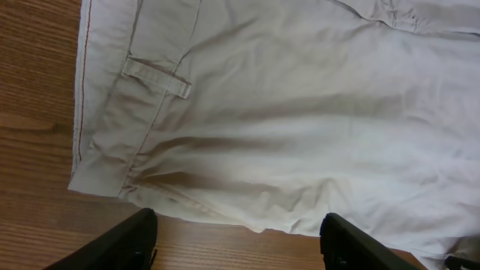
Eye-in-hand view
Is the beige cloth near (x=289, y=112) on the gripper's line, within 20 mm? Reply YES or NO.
NO
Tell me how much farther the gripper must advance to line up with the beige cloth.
137 mm
